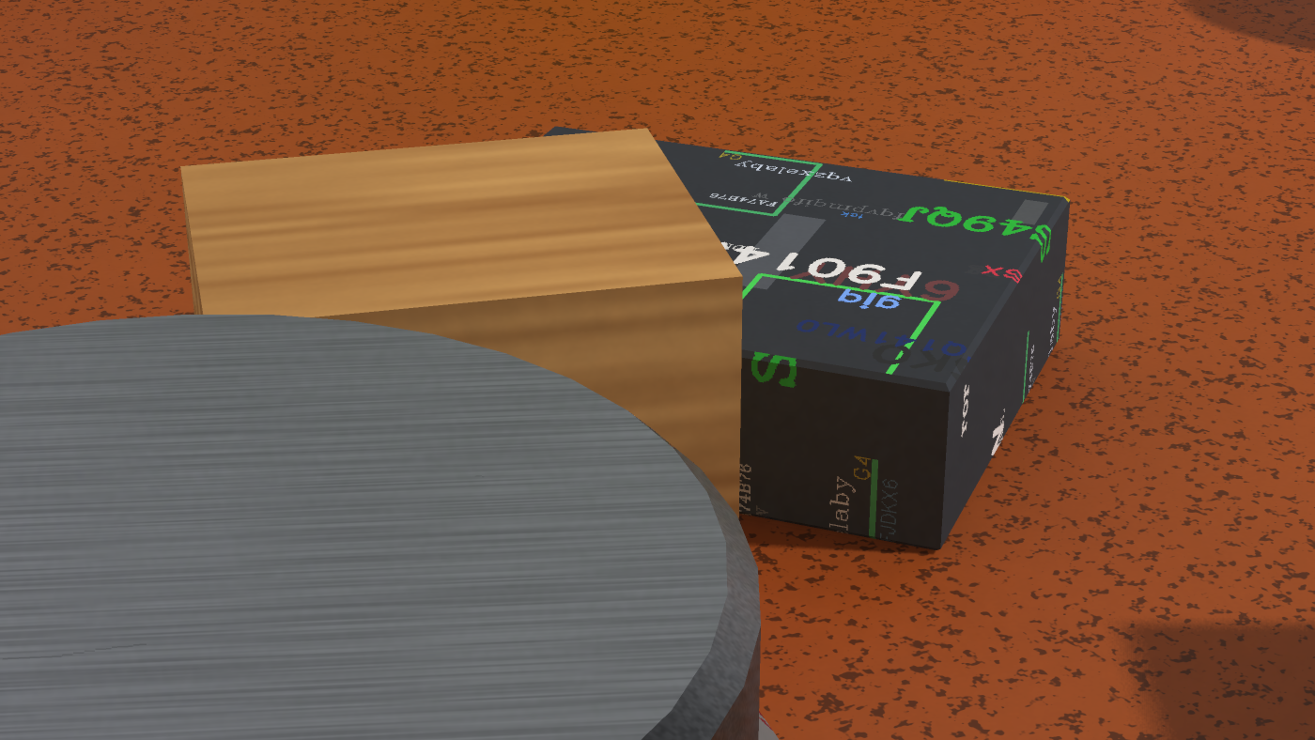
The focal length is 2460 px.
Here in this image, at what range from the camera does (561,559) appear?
0.487ft

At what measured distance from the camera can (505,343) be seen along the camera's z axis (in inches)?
10.58

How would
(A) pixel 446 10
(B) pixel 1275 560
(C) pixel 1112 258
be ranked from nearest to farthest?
(B) pixel 1275 560, (C) pixel 1112 258, (A) pixel 446 10

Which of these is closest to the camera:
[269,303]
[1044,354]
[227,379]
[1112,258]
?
[227,379]

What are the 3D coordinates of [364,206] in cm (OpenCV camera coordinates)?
(-3.5, -1.9, 29.0)

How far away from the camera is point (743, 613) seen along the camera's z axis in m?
0.145

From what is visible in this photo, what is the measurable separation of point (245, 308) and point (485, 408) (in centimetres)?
10.4

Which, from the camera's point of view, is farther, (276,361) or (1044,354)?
(1044,354)

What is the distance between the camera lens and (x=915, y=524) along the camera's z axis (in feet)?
1.100

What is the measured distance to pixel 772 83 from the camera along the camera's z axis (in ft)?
1.667

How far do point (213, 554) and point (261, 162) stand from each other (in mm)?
160

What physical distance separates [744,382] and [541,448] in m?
0.176

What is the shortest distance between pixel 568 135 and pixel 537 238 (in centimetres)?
3.3

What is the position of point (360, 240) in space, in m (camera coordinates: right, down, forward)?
(-0.034, -0.015, 0.281)

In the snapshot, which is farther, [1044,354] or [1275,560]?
[1044,354]

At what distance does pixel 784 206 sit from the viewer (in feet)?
1.249

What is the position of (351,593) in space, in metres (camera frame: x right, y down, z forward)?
(-0.018, 0.013, 0.145)

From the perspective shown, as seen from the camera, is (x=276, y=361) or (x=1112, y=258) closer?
(x=276, y=361)

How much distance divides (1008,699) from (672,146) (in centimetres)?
13.3

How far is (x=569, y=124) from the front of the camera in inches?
19.15

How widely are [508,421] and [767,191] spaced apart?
0.740ft

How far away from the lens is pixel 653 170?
300mm

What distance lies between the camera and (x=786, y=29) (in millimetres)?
540
